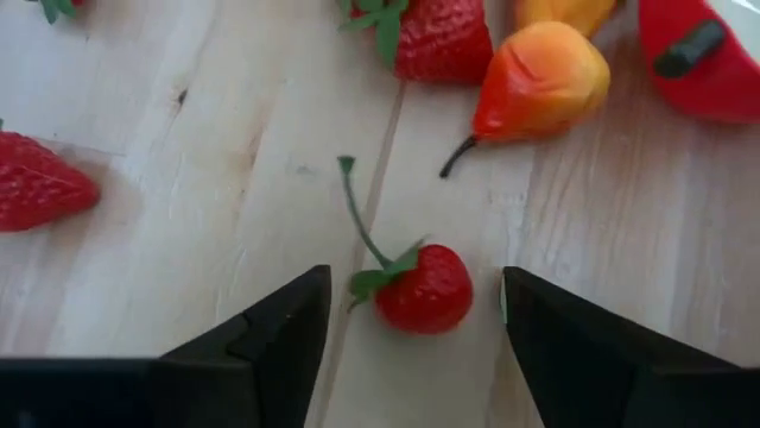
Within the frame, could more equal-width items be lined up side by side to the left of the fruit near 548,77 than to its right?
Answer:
yes
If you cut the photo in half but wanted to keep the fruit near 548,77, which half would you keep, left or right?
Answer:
right
